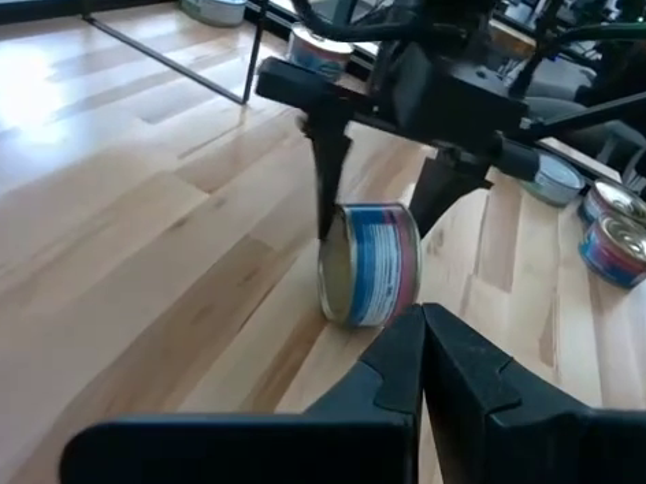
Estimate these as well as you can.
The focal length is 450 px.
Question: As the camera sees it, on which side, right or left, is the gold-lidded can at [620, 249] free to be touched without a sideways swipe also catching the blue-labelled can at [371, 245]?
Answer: right

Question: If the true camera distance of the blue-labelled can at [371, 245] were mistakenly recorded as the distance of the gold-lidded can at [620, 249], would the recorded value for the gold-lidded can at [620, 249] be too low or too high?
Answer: too low

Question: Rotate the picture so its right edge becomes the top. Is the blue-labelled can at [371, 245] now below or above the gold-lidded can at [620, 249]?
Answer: below

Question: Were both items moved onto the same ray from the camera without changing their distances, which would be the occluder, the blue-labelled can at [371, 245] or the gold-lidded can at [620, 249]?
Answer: the blue-labelled can

